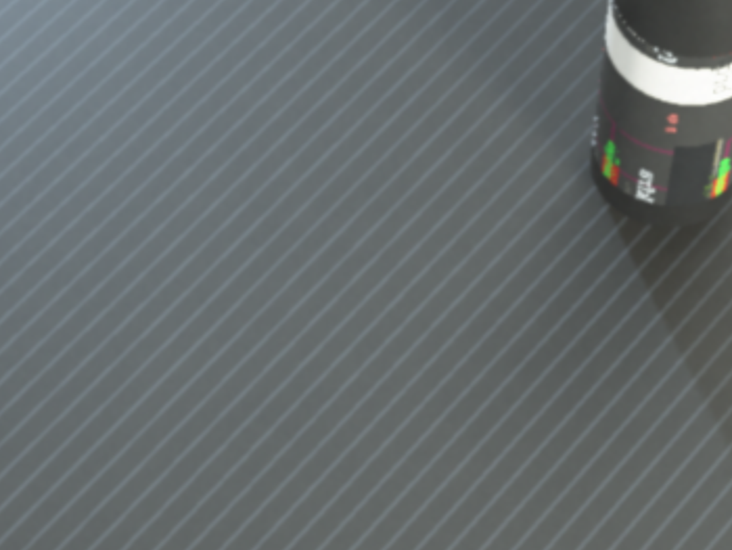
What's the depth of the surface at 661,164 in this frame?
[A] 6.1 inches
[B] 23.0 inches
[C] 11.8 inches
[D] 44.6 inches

[D]

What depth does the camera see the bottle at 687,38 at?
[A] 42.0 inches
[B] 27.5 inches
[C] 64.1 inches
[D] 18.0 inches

[A]

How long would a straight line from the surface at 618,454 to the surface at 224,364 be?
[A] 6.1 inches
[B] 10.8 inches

[A]

